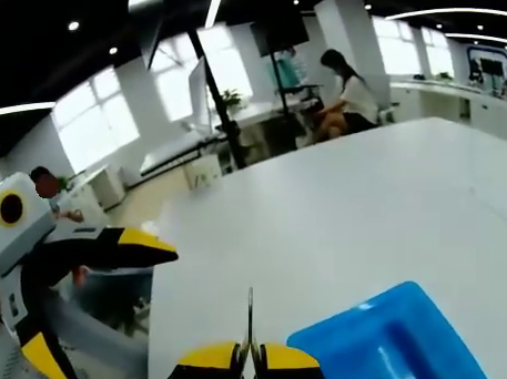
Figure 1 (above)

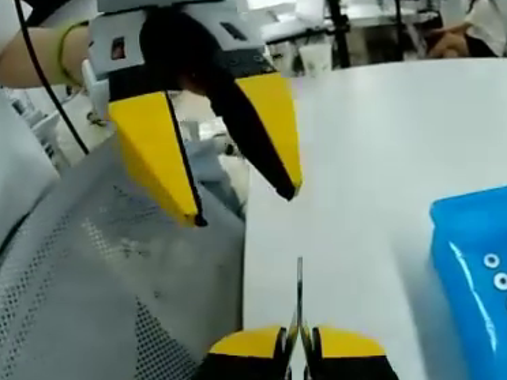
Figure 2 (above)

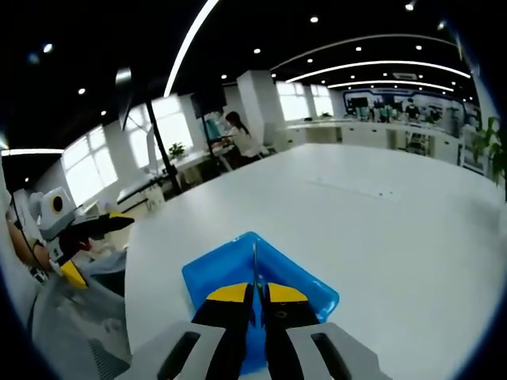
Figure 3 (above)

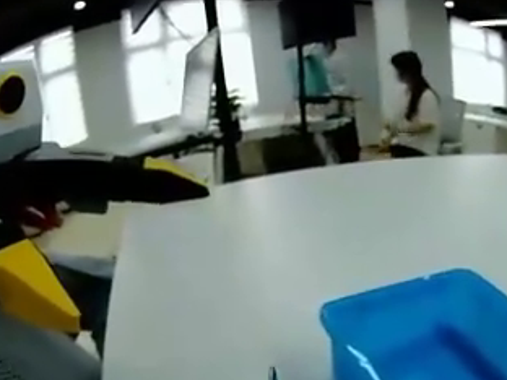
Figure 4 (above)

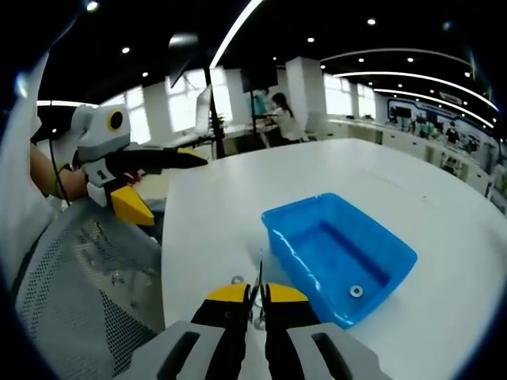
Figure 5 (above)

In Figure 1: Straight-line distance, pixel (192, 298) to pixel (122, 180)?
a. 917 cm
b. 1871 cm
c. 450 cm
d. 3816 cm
c. 450 cm
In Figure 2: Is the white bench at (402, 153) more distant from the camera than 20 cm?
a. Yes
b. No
a. Yes
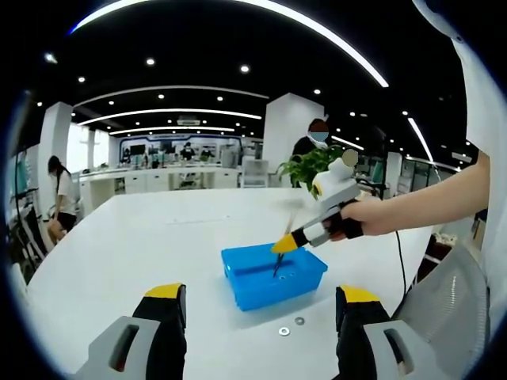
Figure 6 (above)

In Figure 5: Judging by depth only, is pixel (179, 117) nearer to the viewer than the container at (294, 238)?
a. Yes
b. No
b. No
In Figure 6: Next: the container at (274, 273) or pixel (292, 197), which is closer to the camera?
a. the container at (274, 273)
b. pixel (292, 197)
a. the container at (274, 273)
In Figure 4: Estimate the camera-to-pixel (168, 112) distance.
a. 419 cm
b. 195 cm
a. 419 cm
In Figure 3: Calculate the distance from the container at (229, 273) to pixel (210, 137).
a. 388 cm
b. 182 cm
b. 182 cm
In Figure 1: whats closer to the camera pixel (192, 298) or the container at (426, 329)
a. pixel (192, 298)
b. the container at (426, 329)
b. the container at (426, 329)
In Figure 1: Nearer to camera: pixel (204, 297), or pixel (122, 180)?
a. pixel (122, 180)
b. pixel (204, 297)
b. pixel (204, 297)
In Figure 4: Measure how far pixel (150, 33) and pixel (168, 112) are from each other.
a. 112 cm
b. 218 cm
a. 112 cm
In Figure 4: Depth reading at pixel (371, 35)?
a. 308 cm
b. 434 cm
b. 434 cm
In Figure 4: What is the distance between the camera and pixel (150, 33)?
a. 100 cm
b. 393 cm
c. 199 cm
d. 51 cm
b. 393 cm
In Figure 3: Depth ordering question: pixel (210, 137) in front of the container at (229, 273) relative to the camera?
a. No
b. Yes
a. No
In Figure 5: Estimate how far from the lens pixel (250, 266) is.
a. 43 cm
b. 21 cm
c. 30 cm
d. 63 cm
b. 21 cm
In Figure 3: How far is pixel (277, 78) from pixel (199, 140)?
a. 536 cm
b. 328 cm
b. 328 cm
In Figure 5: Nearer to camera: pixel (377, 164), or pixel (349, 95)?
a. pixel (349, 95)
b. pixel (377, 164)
b. pixel (377, 164)
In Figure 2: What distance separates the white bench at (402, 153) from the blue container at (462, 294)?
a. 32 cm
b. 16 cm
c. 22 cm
c. 22 cm
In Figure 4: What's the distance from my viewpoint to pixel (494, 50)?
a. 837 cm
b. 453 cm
b. 453 cm
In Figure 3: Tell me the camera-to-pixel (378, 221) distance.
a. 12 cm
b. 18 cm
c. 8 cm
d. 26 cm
d. 26 cm
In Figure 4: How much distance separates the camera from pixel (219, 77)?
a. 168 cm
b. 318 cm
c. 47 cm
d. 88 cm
d. 88 cm
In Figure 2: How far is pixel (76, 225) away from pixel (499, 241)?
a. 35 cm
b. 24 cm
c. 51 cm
a. 35 cm
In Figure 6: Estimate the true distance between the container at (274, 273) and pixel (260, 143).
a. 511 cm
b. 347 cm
a. 511 cm
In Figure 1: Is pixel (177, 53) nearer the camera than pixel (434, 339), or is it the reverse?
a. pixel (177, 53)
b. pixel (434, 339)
b. pixel (434, 339)
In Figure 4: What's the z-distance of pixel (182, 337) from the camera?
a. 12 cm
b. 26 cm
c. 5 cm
b. 26 cm
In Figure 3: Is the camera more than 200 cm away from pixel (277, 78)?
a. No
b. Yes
b. Yes
